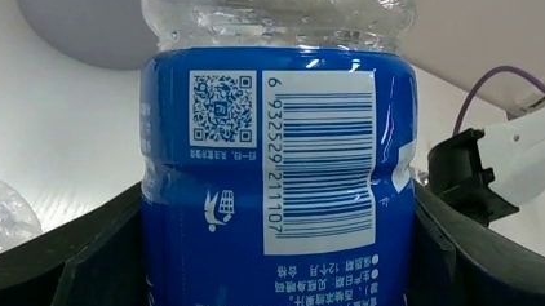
> How far apart are the fingertips and the blue-labelled bottle at (279, 93)? In centimeters, please. Digits only.
6
